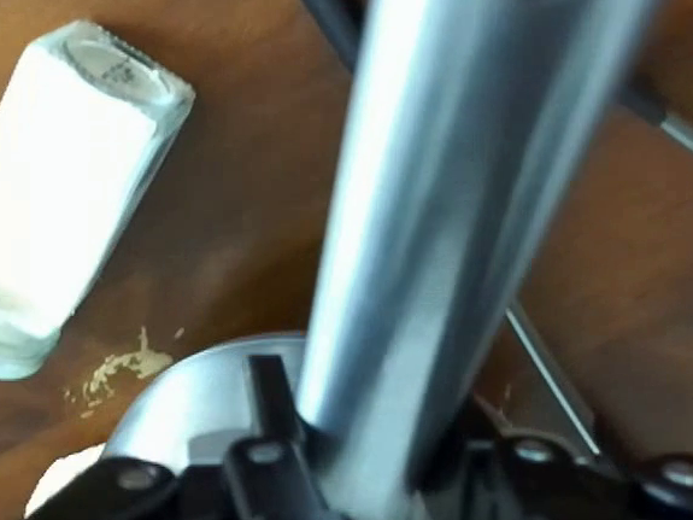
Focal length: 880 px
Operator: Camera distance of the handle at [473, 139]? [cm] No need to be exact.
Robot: 10
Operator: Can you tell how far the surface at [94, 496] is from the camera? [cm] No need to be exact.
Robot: 11
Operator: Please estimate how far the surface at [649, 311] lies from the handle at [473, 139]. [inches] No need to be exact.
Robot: 8
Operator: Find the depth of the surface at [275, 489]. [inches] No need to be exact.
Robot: 5
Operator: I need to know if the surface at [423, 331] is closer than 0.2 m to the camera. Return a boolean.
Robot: True
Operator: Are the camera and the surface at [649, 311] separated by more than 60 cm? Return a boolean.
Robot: False
